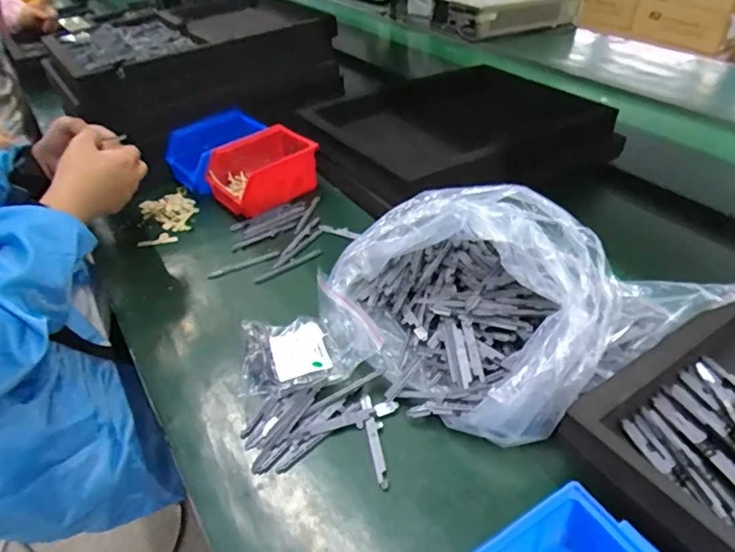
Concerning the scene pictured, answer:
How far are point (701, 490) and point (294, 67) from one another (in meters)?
0.823

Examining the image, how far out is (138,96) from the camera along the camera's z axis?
2.495ft

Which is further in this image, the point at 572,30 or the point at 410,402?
the point at 572,30

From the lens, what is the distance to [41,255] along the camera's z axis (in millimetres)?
533

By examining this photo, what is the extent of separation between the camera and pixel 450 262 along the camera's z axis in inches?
21.28

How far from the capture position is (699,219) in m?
0.844

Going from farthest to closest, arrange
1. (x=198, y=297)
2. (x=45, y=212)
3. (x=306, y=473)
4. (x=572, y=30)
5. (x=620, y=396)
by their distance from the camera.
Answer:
(x=572, y=30)
(x=198, y=297)
(x=45, y=212)
(x=306, y=473)
(x=620, y=396)

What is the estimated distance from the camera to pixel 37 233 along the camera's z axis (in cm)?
52.5

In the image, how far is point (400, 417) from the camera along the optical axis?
1.556 ft

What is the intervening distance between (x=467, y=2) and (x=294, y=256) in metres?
1.180

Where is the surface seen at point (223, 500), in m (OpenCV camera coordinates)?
(-0.115, 0.179, 0.416)

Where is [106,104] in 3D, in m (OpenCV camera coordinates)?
(-0.386, -0.253, 0.769)

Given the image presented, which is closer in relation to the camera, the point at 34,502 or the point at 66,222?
the point at 66,222

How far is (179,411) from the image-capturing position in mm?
489

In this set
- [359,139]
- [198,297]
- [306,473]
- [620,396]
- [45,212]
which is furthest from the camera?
[359,139]

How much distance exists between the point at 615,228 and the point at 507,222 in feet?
1.706

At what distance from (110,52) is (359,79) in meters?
0.604

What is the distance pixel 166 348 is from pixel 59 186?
8.34 inches

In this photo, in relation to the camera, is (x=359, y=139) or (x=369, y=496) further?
(x=359, y=139)

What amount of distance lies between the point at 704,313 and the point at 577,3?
138.9cm

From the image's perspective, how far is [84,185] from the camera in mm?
586

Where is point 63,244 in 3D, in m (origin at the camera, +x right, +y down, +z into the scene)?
(-0.315, -0.032, 0.539)

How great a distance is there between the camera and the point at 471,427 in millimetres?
435
